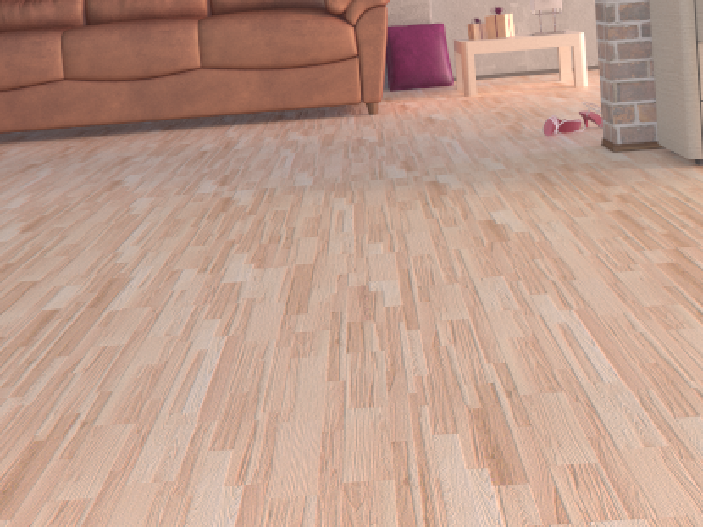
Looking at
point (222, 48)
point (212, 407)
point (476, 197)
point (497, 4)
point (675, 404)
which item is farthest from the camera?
point (497, 4)

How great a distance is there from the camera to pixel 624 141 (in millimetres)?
4169

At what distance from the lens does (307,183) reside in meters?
4.02

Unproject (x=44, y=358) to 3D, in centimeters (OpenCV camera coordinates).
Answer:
(-45, 14, 222)

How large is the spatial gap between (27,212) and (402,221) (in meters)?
1.15

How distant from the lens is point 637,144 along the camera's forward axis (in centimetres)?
417

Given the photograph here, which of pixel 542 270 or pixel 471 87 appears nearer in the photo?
pixel 542 270

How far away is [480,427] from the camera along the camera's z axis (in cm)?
171

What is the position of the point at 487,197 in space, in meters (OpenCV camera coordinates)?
(0.31, -0.15, 3.50)

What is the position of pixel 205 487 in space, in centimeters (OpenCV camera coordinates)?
(-15, 23, 158)

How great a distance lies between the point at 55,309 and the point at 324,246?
630 mm

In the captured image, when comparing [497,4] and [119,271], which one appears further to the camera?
[497,4]

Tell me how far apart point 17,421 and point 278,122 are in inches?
167

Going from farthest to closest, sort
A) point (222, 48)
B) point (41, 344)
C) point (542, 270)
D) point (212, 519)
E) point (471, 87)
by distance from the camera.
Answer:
point (471, 87) → point (222, 48) → point (542, 270) → point (41, 344) → point (212, 519)

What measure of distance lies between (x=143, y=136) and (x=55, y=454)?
4.31m

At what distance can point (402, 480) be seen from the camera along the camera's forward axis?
155cm

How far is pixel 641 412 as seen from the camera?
172cm

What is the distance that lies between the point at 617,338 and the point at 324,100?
161 inches

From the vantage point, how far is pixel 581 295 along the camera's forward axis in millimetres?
2360

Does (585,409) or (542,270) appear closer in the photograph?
(585,409)

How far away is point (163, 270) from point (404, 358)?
939mm

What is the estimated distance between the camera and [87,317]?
2.49 meters

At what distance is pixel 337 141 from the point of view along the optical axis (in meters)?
5.10
